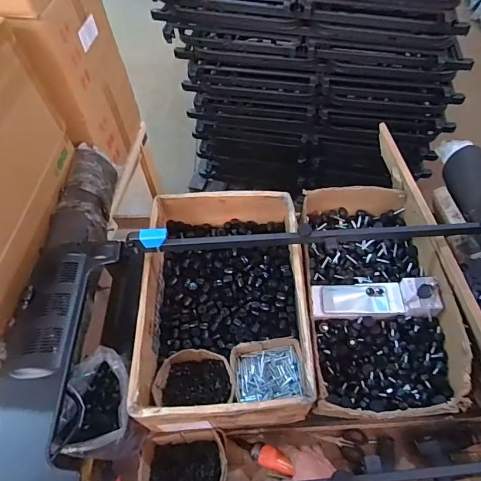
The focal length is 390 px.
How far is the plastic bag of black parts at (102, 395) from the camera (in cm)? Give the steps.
Edges: (101, 345), (101, 460)
Physical span: about 23.1 cm
Span in pixels = 460 - 345 = 115 px
Distance = focal length * physical span / span in pixels = 390 * 23.1 / 115 = 78.3 cm
